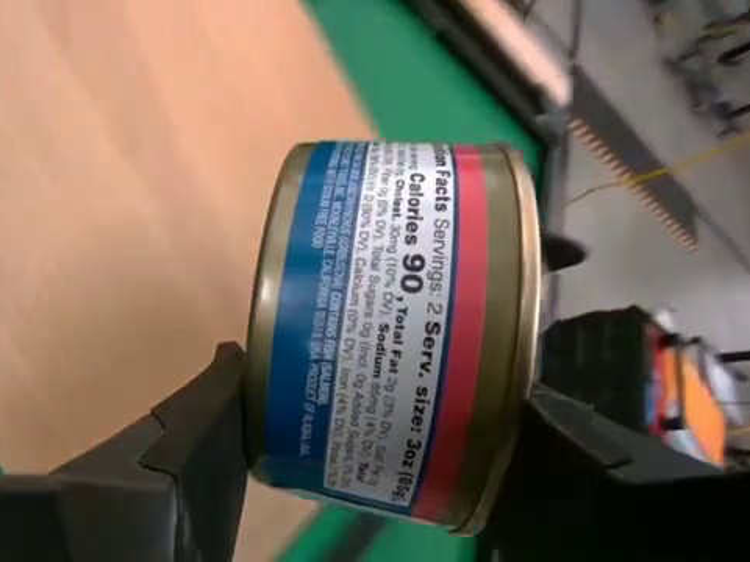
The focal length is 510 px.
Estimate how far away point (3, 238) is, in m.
0.142
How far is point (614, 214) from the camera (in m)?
2.794
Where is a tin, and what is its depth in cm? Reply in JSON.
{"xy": [385, 313], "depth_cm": 8.0}
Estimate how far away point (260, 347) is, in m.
0.084
